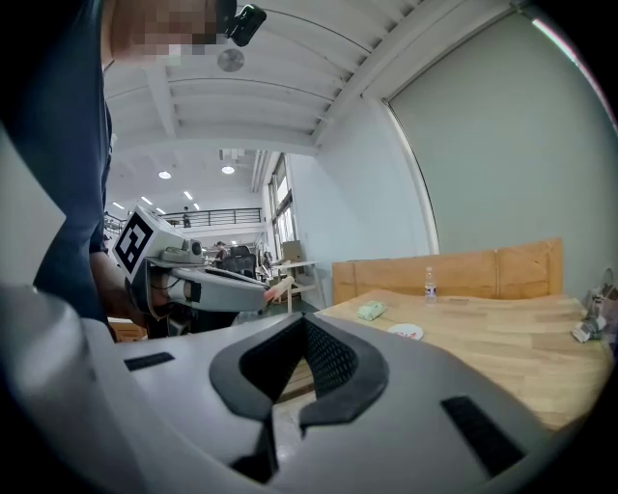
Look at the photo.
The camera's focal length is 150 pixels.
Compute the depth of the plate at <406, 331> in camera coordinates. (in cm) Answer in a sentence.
Relative to the camera, the plate at <406, 331> sits at a depth of 52.2 cm.

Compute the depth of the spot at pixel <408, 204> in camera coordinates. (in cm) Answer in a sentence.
Relative to the camera, the spot at pixel <408, 204> sits at a depth of 100.1 cm.

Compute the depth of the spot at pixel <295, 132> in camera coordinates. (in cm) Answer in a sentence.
Relative to the camera, the spot at pixel <295, 132> sits at a depth of 193.5 cm.

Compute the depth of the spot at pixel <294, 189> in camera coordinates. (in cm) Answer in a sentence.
Relative to the camera, the spot at pixel <294, 189> sits at a depth of 317.0 cm.

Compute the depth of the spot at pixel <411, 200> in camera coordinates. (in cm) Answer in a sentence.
Relative to the camera, the spot at pixel <411, 200> sits at a depth of 97.2 cm.

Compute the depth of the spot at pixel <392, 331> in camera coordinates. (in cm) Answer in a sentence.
Relative to the camera, the spot at pixel <392, 331> sits at a depth of 55.7 cm.

